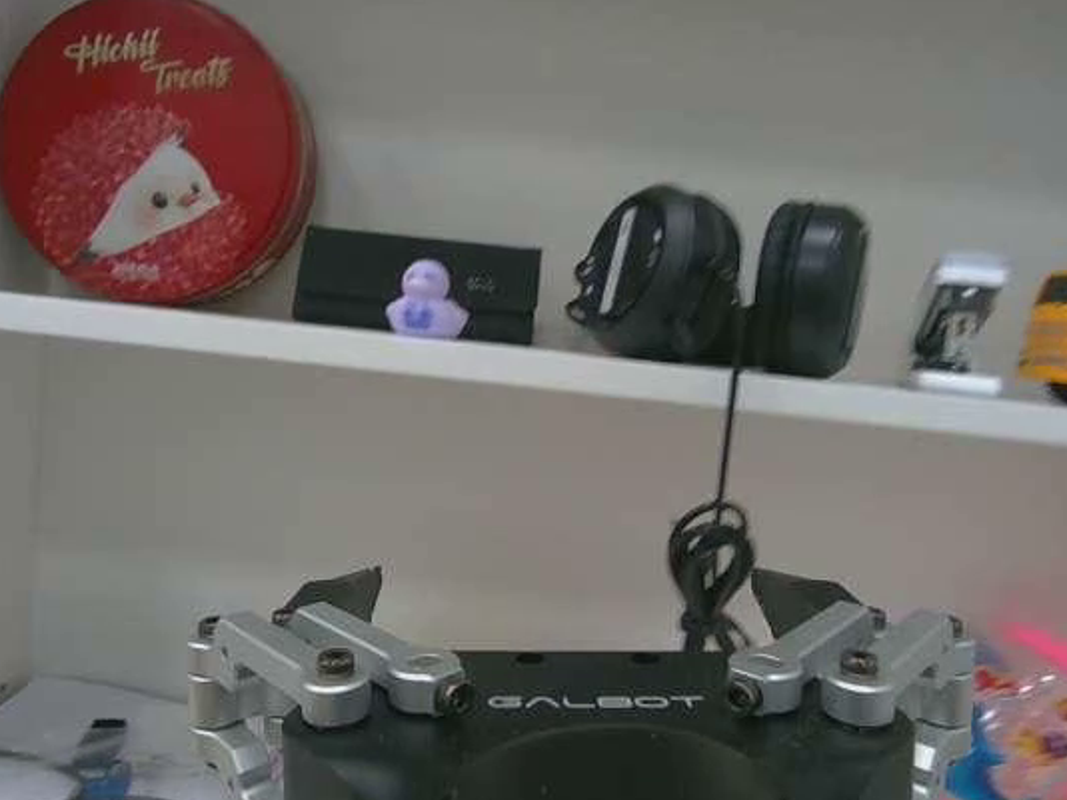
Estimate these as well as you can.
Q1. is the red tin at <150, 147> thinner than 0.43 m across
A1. Yes

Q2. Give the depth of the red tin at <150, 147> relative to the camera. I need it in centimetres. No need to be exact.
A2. Close to 54 cm.

